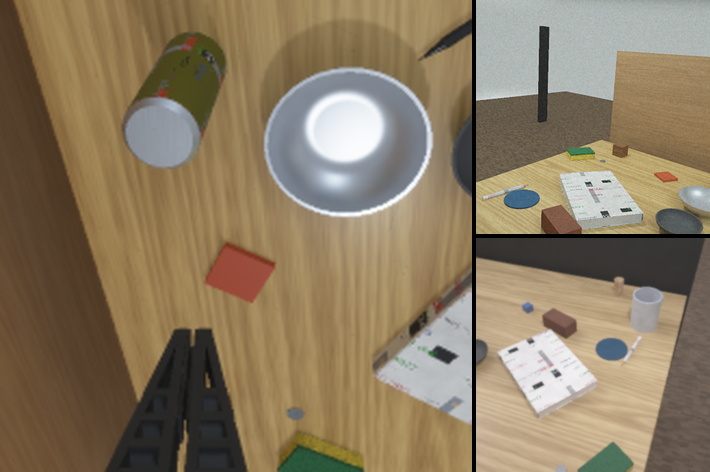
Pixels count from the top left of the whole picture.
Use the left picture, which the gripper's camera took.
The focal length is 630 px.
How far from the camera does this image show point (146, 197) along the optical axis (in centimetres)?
61.5

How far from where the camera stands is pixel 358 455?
808 millimetres

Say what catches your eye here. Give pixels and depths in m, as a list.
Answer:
- can (176,102): 0.408 m
- bowl (347,141): 0.547 m
- tile (239,271): 0.644 m
- sponge (321,464): 0.793 m

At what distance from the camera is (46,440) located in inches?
28.85

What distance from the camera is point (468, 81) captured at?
505 millimetres

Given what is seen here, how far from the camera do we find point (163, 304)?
696 millimetres
